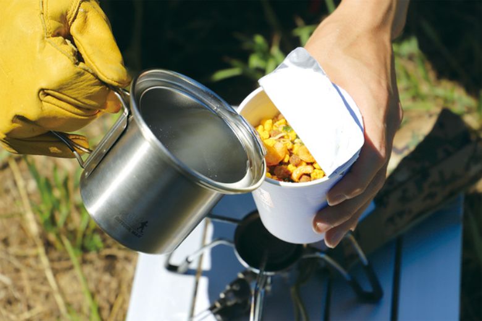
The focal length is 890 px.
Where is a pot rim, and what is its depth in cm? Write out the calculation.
Position in the image: (216, 108)
Opposite edges: (137, 75), (262, 182)
Apparent size = √((262 − 137)² + (182 − 75)²) = 165 px
Real size ≈ 10.9 cm
Depth = focal length × real size / apparent size = 890 × 10.9 / 165 = 58.8 cm
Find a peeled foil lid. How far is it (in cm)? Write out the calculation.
Position in the image: (316, 111)
Opposite edges: (283, 61), (352, 162)
Apparent size = √((352 − 283)² + (162 − 61)²) = 122 px
Real size ≈ 8.0 cm
Depth = focal length × real size / apparent size = 890 × 8.0 / 122 = 58.4 cm
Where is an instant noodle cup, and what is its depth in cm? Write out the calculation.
Position in the image: (288, 196)
Opposite edges: (254, 91), (306, 242)
Apparent size = √((306 − 254)² + (242 − 91)²) = 160 px
Real size ≈ 11.2 cm
Depth = focal length × real size / apparent size = 890 × 11.2 / 160 = 62.3 cm
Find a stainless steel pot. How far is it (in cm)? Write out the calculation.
Position in the image: (167, 162)
Opposite edges: (99, 225), (230, 106)
Apparent size = √((230 − 99)² + (225 − 106)²) = 177 px
Real size ≈ 11.8 cm
Depth = focal length × real size / apparent size = 890 × 11.8 / 177 = 59.3 cm
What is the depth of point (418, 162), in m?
0.828
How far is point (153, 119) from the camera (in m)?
0.601
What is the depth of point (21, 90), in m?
0.611
